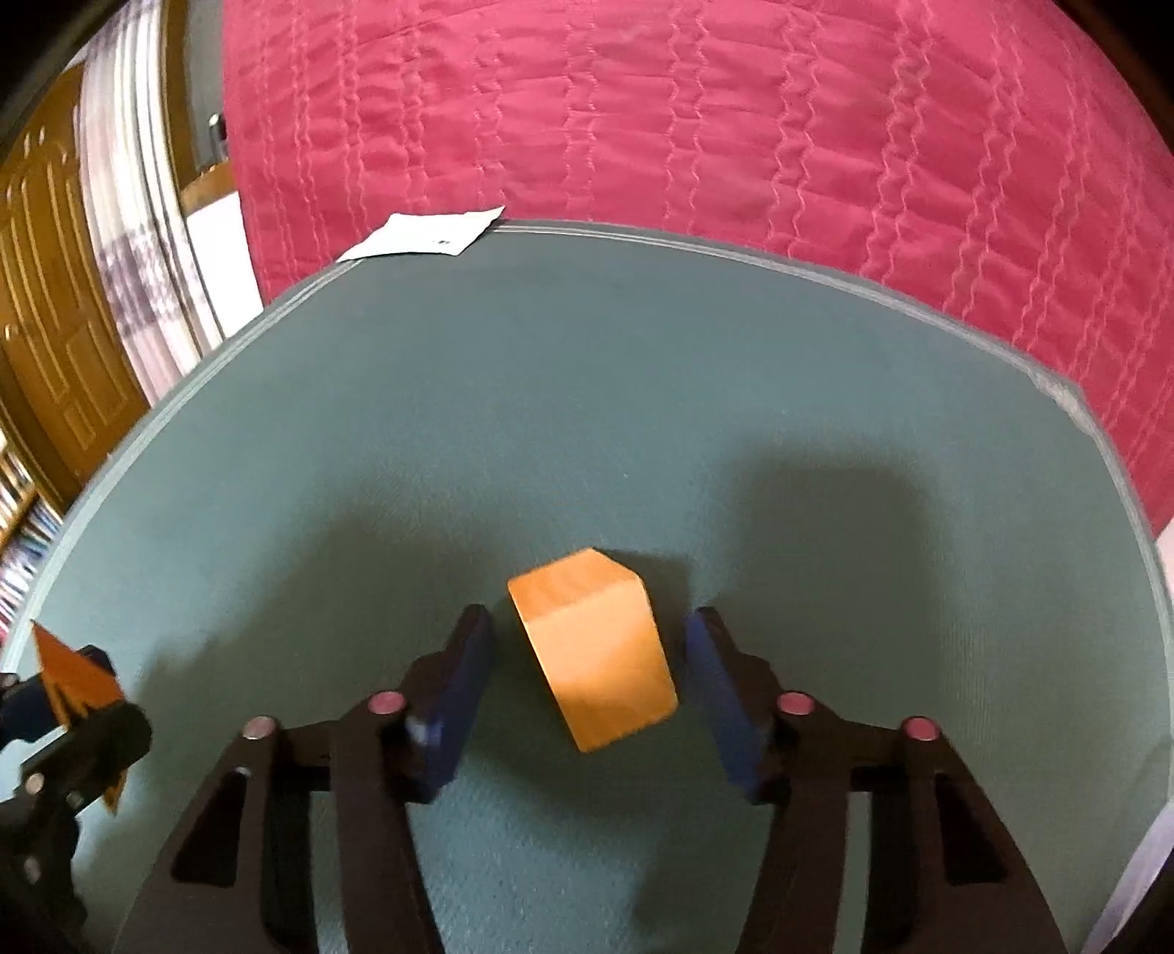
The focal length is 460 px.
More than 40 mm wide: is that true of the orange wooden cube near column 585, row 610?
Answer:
No.
